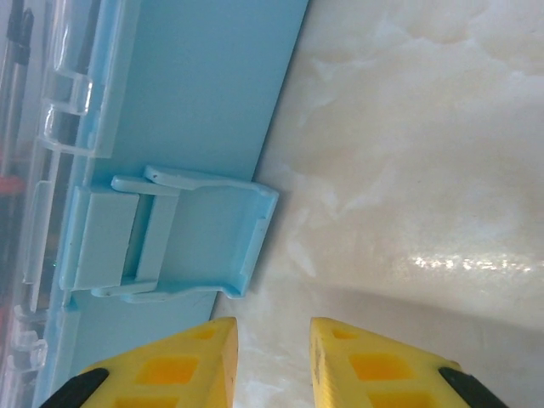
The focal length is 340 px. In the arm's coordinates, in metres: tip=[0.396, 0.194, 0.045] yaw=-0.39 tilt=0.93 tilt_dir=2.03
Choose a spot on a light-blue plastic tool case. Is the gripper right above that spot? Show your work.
Light-blue plastic tool case: at (142, 216)
Going straight down, the gripper lands at: (340, 315)
Error right in the image ≈ -0.035 m
Error up in the image ≈ 0.033 m
Image right, in the arm's axes = (cos(yaw), sin(yaw)) = (cos(-0.39), sin(-0.39)) = (0.925, -0.380)
Image up, in the arm's axes = (-sin(yaw), cos(yaw)) = (0.380, 0.925)
Move = error right · image right + error up · image up = -0.035 · (0.925, -0.380) + 0.033 · (0.380, 0.925) = (-0.020, 0.044) m
Goal = tip + move = (0.396, 0.194) + (-0.020, 0.044) = (0.376, 0.238) m
Length of the move = √((-0.020)² + 0.044²) = 0.048 m
Lined up (within 0.02 m)? 0.048 ≥ 0.02, so no
